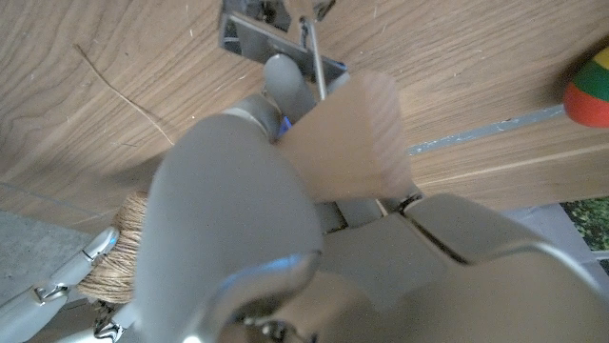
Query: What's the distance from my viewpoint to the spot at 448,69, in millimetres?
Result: About 203 millimetres.
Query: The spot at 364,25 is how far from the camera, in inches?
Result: About 6.9 inches.
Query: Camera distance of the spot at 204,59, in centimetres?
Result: I'd estimate 20.5 centimetres.
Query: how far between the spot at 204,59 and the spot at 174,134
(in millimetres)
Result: I'd say 131 millimetres.
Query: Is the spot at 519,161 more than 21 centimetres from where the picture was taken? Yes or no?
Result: Yes
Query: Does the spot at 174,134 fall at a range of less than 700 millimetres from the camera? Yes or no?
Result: Yes
